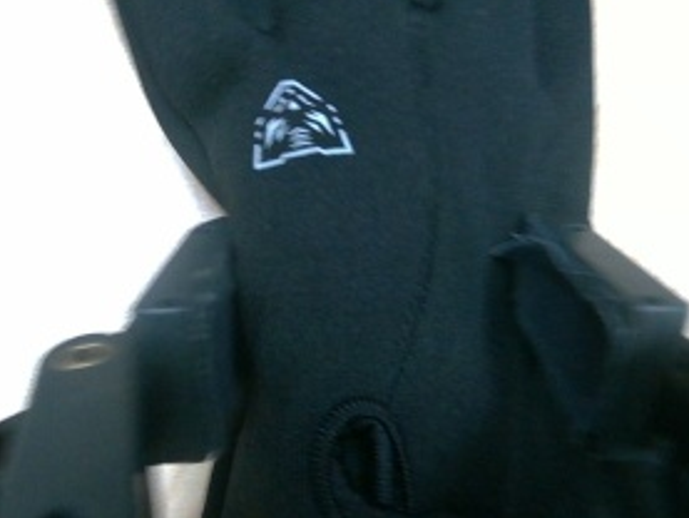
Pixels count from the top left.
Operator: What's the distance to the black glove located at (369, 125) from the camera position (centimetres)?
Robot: 9.8 cm
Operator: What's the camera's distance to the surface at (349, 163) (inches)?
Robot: 3.8 in
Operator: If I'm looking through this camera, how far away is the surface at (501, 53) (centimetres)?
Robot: 10.7 cm
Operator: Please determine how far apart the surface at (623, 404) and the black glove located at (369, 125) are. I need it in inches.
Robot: 2.4 in
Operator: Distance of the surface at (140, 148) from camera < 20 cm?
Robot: yep
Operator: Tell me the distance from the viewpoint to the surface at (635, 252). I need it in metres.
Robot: 0.117 m
